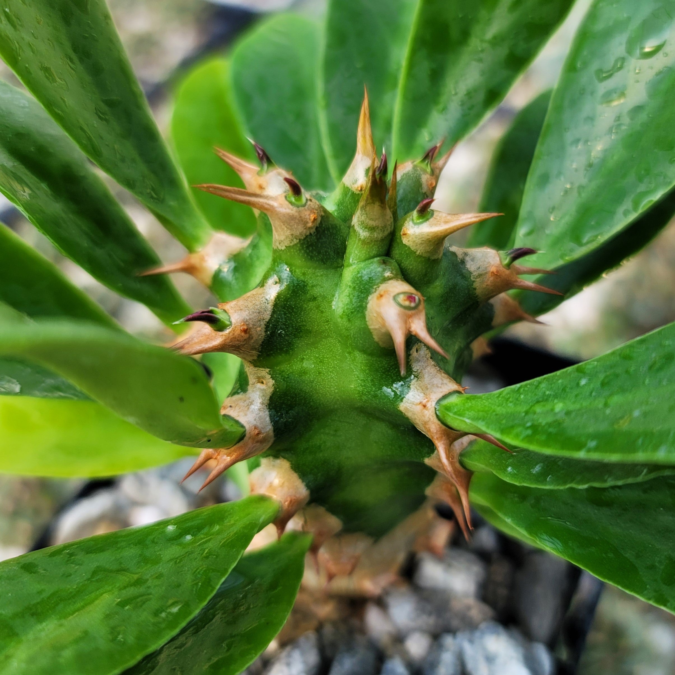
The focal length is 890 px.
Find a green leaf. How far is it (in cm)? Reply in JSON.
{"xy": [210, 132], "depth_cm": 15.5}
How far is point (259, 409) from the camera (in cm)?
10.6
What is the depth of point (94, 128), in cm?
11.2
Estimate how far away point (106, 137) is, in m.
0.11
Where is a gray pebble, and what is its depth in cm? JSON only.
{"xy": [451, 573], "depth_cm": 14.6}
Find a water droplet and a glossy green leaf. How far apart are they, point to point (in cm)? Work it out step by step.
Water droplet: at (649, 35), depth ≈ 11.4 cm
Glossy green leaf: at (283, 95), depth ≈ 14.9 cm
Difference in the image plane ≈ 4.9 cm
Depth difference = 14.9 - 11.4 = 3.5 cm
Total distance = sqrt(difference in the image plane^2 + depth difference^2) = sqrt(4.9^2 + 3.5^2) = 6.0 cm
